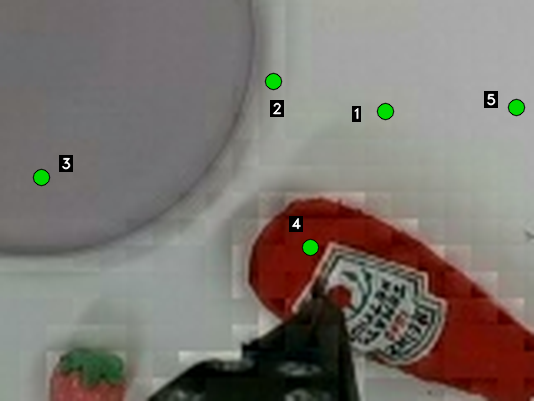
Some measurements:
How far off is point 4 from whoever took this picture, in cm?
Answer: I'd estimate 52.7 cm.
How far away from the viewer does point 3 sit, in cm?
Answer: About 52.2 cm.
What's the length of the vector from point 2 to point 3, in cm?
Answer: ~13.2 cm
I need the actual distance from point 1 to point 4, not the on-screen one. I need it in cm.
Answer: It's about 8.6 cm.
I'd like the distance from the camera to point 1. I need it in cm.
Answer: Maybe 54.7 cm.
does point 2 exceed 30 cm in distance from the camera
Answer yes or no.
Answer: yes
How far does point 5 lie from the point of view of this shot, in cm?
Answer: Roughly 54.9 cm.
